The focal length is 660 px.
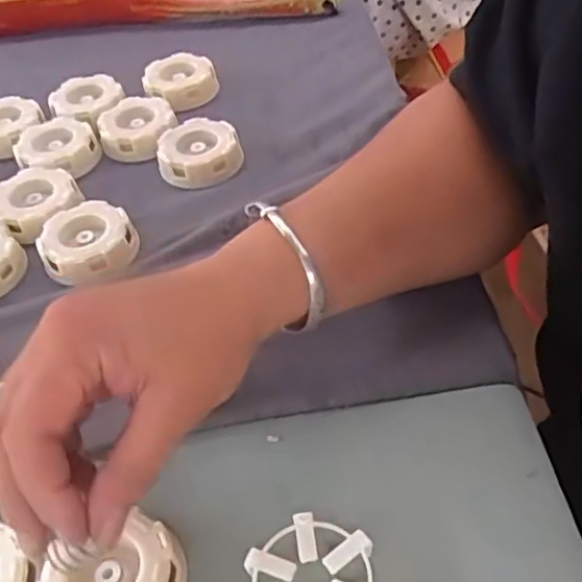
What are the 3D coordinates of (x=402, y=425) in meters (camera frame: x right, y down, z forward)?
(0.059, 0.071, 0.346)

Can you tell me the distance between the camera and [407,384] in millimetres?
360

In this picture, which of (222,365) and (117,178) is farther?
(117,178)

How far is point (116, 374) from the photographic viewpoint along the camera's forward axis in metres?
0.259

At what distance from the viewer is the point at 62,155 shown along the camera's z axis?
0.493 metres

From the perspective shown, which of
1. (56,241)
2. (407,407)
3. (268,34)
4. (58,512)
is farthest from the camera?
(268,34)

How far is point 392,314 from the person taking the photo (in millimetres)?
379

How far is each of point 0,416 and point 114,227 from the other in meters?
0.200

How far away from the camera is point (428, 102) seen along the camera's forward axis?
398 millimetres

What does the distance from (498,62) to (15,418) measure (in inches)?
11.30

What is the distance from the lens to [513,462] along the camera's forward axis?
1.060ft

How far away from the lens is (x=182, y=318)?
0.269 m

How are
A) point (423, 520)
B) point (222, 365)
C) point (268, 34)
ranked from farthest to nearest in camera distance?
point (268, 34) → point (423, 520) → point (222, 365)

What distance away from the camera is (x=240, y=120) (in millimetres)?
535

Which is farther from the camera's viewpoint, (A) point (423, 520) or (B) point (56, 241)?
(B) point (56, 241)

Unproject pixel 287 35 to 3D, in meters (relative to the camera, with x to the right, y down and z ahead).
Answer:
(-0.003, -0.241, 0.632)

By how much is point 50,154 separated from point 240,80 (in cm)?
17.9

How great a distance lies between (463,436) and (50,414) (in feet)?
0.667

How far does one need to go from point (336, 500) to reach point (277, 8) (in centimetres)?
49.8

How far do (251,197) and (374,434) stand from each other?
0.642 feet

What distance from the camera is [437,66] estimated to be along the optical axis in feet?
3.866

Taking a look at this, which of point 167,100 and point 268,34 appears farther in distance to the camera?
point 268,34

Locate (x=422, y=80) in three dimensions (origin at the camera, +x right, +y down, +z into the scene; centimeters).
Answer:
(23.7, -37.6, 119.3)
